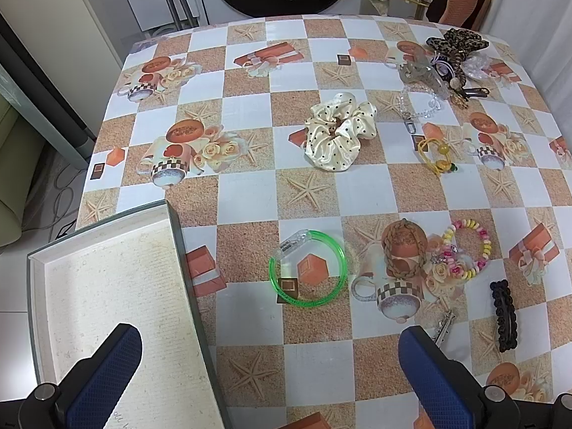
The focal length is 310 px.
**Question:** Determine the physical width of the cream scrunchie. In cm, please.
**Answer:** 7.1

**Question:** Depth to the cream scrunchie, please. In cm, please.
**Answer:** 32.8

